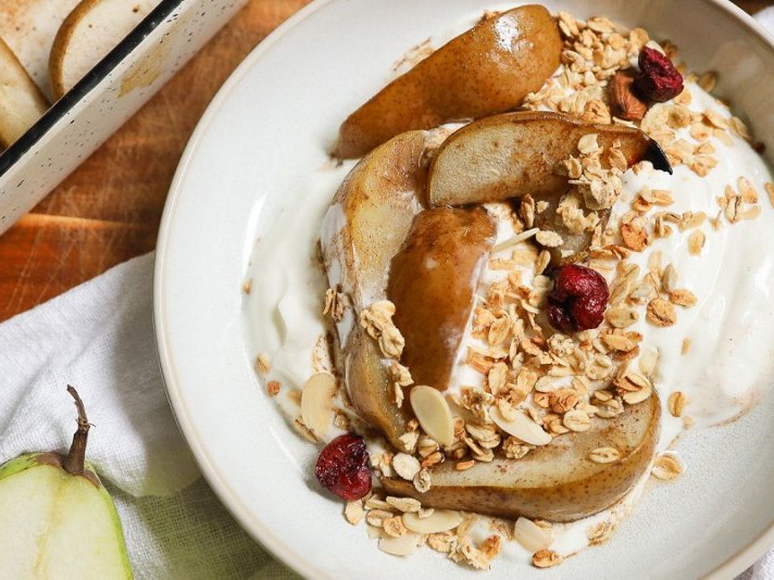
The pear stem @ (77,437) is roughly 0.4cm across.
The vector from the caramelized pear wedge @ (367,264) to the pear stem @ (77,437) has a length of 9.7cm.
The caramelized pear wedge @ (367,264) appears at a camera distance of 32.7cm.
